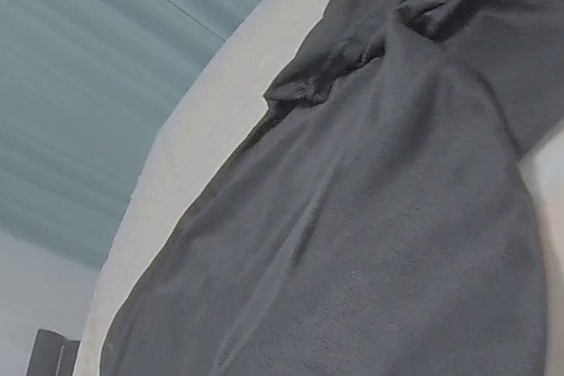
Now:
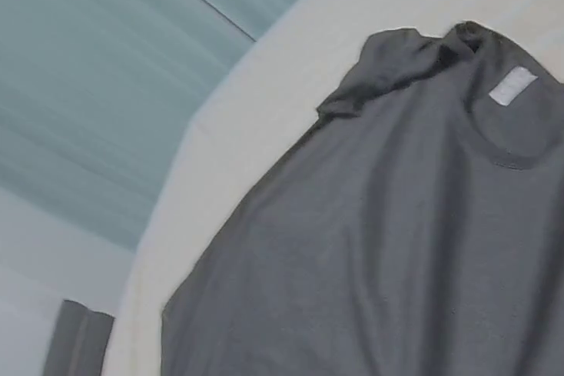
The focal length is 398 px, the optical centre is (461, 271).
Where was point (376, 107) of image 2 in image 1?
[345, 85]
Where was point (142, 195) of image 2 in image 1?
[118, 214]
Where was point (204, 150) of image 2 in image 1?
[164, 163]
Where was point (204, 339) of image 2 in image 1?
out of view
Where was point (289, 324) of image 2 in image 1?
out of view
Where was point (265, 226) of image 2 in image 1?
[201, 263]
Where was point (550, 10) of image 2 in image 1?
out of view
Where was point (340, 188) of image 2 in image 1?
[291, 207]
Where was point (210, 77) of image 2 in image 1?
[182, 84]
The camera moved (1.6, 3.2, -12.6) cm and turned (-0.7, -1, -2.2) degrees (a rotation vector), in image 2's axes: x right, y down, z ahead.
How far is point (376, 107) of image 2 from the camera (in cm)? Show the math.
Match in image 1: (345, 85)
Lens distortion: too large to triangulate
Depth ≈ 37.8 cm
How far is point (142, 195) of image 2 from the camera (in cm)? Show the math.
Match in image 1: (118, 214)
Lens distortion: too large to triangulate
Depth ≈ 179.6 cm
